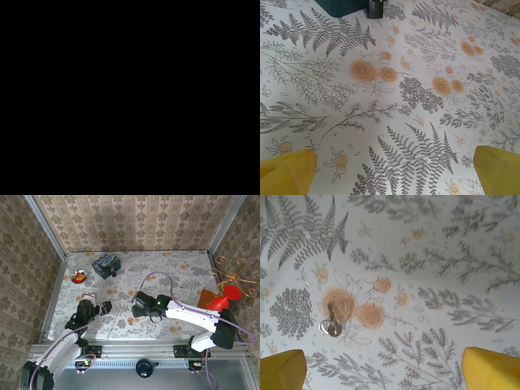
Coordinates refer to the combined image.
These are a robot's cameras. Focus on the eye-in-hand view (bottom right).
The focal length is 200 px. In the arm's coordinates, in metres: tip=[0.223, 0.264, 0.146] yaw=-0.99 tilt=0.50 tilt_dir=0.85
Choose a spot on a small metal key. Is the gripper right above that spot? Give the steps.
Small metal key: at (332, 321)
Spot straight below the gripper: (400, 320)
Offset right in the image ≈ -0.080 m
Offset up in the image ≈ -0.002 m
Image right, in the arm's axes = (cos(yaw), sin(yaw)) = (cos(-0.99), sin(-0.99)) = (0.549, -0.836)
Image up, in the arm's axes = (-sin(yaw), cos(yaw)) = (0.836, 0.549)
Move = offset right × image right + offset up × image up = -0.080 × (0.549, -0.836) + (-0.002) × (0.836, 0.549) = (-0.046, 0.066) m
Target = tip + move = (0.223, 0.264) + (-0.046, 0.066) = (0.177, 0.330) m
Length of the move = √((-0.046)² + 0.066²) = 0.080 m
Lined up (within 0.02 m)? 0.080 ≥ 0.02, so no
